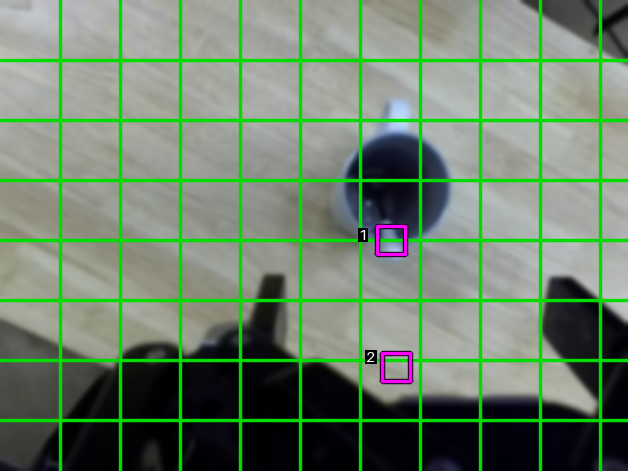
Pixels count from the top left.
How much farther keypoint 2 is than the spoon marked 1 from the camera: 154 mm.
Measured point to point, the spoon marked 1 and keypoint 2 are 204 mm apart.
